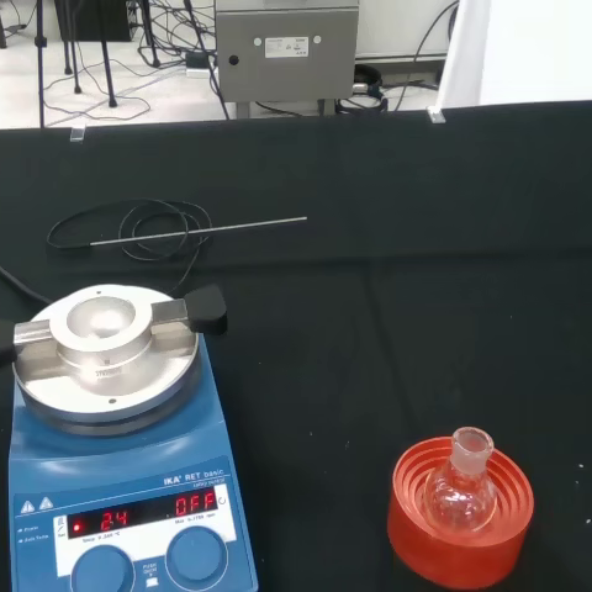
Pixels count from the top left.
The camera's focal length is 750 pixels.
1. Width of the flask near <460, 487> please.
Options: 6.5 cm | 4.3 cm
4.3 cm
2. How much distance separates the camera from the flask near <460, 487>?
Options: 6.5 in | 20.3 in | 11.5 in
20.3 in
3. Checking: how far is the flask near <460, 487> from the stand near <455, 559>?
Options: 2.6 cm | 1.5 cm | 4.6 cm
4.6 cm
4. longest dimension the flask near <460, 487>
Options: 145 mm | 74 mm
74 mm
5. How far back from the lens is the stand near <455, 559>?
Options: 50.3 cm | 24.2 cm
50.3 cm
